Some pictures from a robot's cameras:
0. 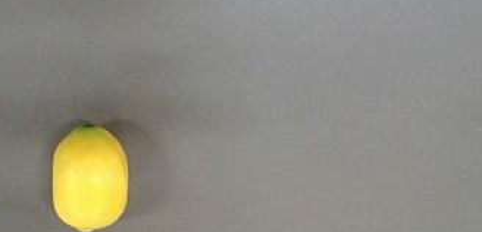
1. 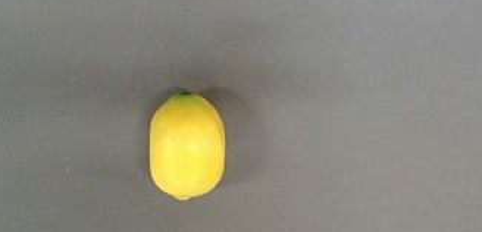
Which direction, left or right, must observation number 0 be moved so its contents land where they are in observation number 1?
right
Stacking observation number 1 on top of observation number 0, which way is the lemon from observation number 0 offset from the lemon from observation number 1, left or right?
left
